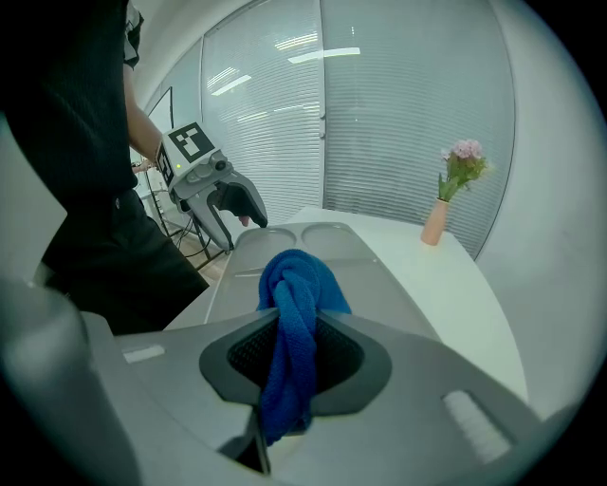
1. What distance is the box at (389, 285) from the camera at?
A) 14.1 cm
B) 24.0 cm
A
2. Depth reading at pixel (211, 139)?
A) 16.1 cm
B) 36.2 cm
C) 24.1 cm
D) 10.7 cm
A
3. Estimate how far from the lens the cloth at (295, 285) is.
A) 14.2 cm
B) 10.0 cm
B
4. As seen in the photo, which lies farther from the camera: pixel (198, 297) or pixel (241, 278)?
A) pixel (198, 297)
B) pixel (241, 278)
A
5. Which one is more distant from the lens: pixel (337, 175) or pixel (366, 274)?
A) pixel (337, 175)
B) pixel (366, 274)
A
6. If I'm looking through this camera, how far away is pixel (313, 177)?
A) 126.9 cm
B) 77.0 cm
B
